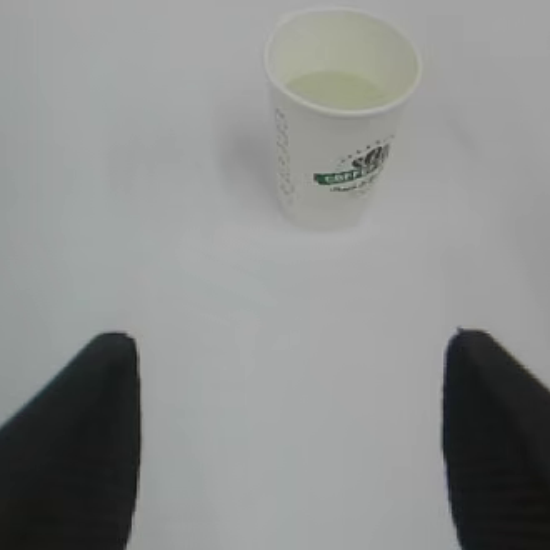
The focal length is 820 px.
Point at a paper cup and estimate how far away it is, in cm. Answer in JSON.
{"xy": [334, 129], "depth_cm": 41.3}
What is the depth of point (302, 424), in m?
0.416
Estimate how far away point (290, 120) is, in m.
0.421
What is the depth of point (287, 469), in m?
0.400
